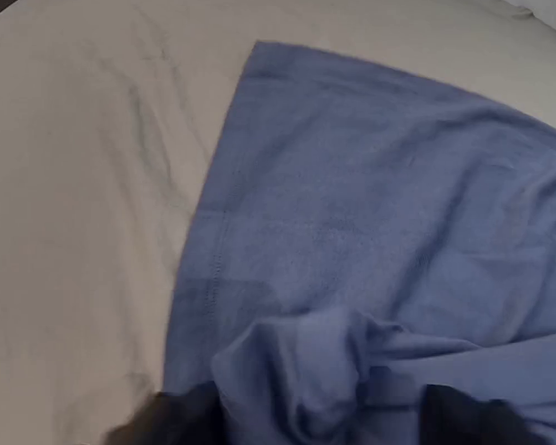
What's the camera's distance to point [172, 301]? (Unit: m)
0.137 meters

What depth does the camera see point [393, 175] at? (Unit: m)
0.188 meters

Quick one: depth of point [549, 64]? (Unit: m)
0.409 meters

Compute the depth of point [381, 187] in camera coordinates. (Unit: m)
0.183 meters

Quick check: how far is point [172, 301] from point [549, 64]? (Unit: m)
0.718 meters

Measure how much further back point [94, 26] is relative to point [218, 331]. (Unit: m)
0.167 meters

